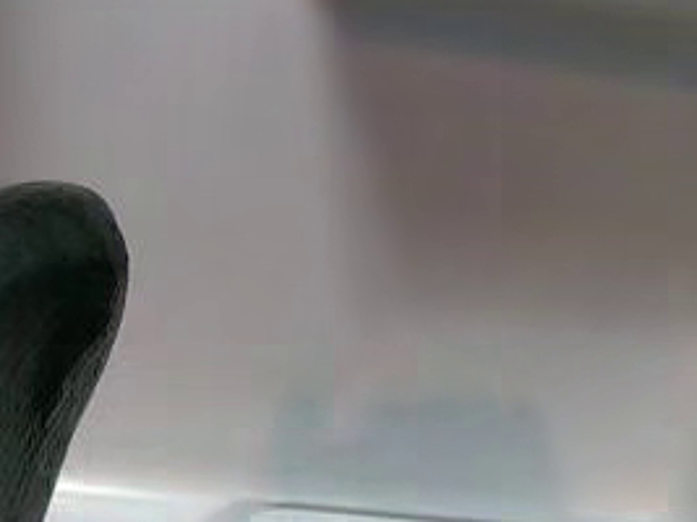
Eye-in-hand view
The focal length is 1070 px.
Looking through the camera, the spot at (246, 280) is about 35.5 cm away.
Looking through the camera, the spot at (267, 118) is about 32.9 cm away.
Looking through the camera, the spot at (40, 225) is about 8.9 cm away.
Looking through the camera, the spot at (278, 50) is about 31.8 cm away.
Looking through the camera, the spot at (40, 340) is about 8.4 cm away.
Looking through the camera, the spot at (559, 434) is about 39.0 cm away.
